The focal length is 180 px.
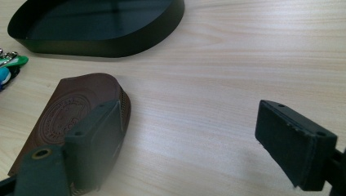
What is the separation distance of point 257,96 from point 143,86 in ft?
0.362

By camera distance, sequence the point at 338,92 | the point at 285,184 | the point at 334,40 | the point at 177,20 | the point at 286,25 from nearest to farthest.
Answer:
the point at 285,184
the point at 338,92
the point at 334,40
the point at 286,25
the point at 177,20

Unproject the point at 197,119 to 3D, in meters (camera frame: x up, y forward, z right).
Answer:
(-0.019, 0.155, 0.021)

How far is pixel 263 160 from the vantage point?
126mm

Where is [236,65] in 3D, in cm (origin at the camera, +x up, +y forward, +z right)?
(3.1, 17.2, 6.2)

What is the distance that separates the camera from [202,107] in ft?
0.524

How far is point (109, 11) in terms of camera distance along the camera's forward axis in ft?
0.915

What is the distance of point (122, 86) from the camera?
196mm

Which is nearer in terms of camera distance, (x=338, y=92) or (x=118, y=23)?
(x=338, y=92)

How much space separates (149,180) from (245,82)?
0.118 metres

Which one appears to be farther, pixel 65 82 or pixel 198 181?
pixel 65 82

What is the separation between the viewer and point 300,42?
0.549 ft

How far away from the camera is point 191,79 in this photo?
0.178 meters

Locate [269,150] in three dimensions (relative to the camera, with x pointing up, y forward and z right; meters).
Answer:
(-0.026, 0.087, 0.048)

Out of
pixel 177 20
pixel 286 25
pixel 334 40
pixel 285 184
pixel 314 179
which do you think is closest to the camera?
pixel 314 179

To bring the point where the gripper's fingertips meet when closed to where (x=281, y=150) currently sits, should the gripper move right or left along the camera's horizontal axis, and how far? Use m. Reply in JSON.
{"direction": "right", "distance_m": 0.040}

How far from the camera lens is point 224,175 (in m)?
0.128

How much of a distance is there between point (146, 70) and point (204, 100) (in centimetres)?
7.6

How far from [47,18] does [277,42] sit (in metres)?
0.381

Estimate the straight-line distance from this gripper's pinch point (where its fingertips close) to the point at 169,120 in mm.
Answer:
52

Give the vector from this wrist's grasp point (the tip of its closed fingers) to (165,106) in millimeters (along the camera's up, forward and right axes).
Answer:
(-2, 57, -16)

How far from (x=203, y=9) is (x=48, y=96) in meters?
0.224

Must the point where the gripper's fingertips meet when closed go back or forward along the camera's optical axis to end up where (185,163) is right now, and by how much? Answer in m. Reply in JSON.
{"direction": "forward", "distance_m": 0.027}

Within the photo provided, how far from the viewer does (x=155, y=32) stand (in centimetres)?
20.3

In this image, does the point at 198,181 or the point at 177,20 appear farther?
the point at 177,20

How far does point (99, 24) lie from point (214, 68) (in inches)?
7.81

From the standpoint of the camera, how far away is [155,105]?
173 mm
